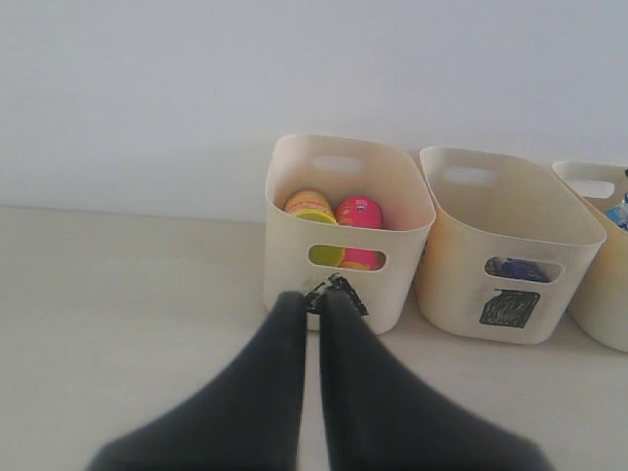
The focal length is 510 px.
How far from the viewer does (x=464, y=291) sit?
21.51 inches

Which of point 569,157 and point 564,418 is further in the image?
point 569,157

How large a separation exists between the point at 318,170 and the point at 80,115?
31.4 centimetres

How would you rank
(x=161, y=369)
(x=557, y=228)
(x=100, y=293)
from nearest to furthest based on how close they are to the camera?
(x=161, y=369)
(x=100, y=293)
(x=557, y=228)

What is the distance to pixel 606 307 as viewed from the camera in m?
0.574

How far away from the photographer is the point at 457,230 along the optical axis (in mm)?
521

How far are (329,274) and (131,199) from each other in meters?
0.349

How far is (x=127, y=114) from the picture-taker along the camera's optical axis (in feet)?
2.127

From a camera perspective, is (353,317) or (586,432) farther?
(586,432)

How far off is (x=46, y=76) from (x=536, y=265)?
1.980 feet

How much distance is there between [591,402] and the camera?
20.60 inches

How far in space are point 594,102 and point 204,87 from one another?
515mm

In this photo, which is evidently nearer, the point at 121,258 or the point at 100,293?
the point at 100,293

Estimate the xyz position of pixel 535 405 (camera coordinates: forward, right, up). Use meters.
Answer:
(0.510, 0.217, -0.166)

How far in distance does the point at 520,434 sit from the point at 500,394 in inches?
1.81

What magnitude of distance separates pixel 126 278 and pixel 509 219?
0.520 m

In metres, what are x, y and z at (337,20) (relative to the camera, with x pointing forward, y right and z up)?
(0.596, 0.028, 0.257)

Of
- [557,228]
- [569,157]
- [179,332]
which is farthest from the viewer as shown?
[569,157]

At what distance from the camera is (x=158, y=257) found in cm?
64.3

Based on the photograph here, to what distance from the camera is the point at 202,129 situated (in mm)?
663

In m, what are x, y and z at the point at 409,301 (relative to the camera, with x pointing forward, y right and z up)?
(0.627, 0.118, -0.081)

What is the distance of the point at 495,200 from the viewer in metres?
0.740

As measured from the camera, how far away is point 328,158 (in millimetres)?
700
